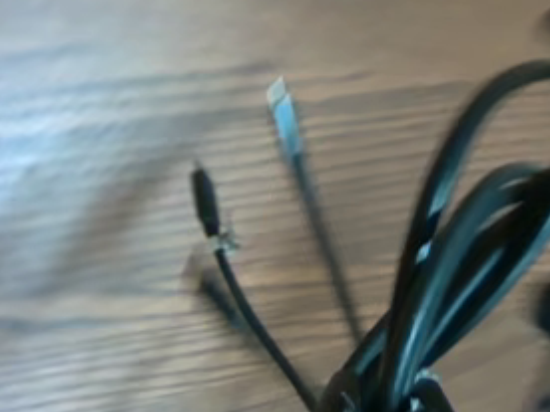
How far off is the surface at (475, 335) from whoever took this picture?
I'd estimate 0.452 metres.
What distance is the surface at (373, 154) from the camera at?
The depth is 0.415 metres.
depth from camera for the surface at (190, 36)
0.360 metres, roughly.
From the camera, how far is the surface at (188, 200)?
0.356 metres.
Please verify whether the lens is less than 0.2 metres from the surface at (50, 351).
No
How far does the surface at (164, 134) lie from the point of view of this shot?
Close to 0.352 metres.
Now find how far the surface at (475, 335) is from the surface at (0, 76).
Best guess: 0.334 metres.
